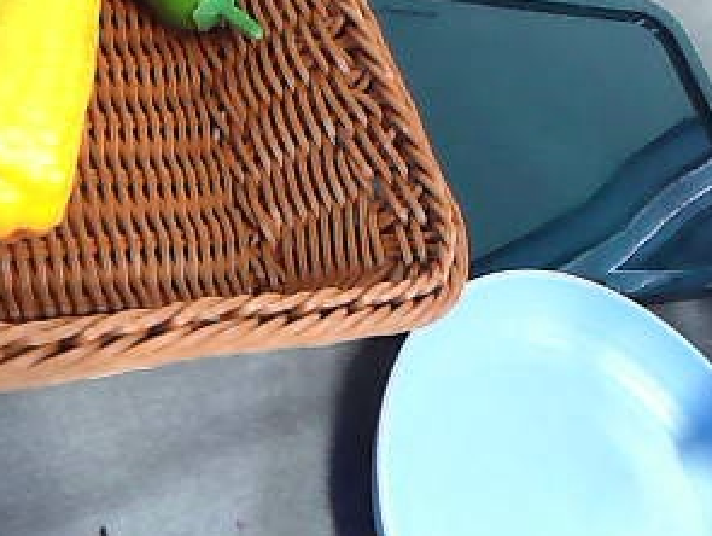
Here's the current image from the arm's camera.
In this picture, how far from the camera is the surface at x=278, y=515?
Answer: 32.9 centimetres
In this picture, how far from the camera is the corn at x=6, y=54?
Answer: 28.1 centimetres
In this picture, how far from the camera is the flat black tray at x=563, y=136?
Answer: 50.4 centimetres
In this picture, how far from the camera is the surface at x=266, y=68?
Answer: 37.2 centimetres
